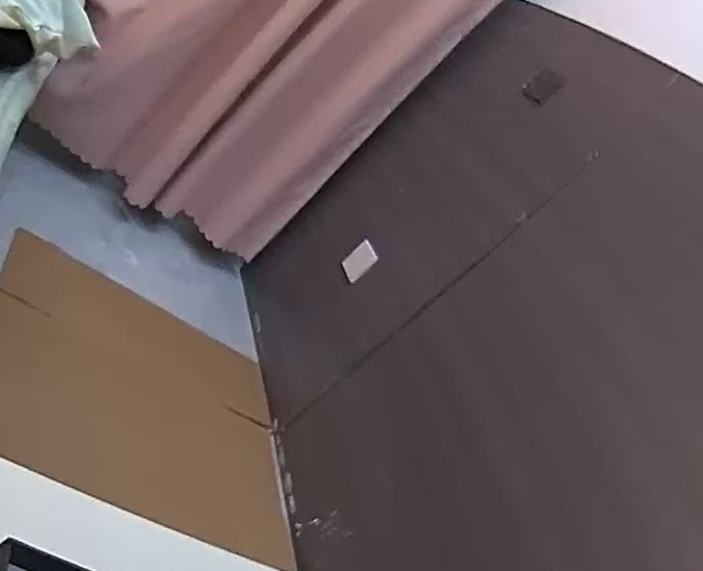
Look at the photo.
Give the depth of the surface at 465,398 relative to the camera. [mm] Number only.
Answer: 1101
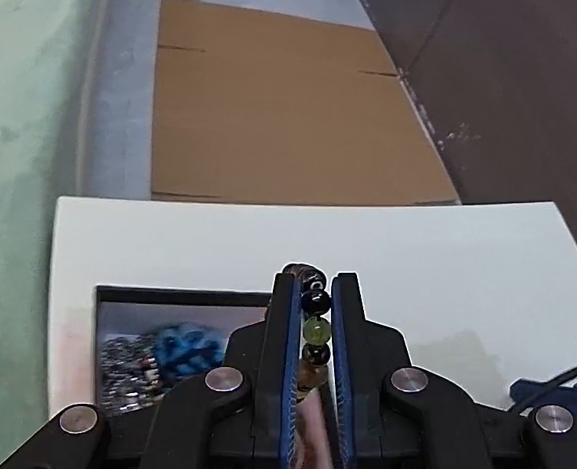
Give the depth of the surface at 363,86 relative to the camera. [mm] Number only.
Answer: 1193
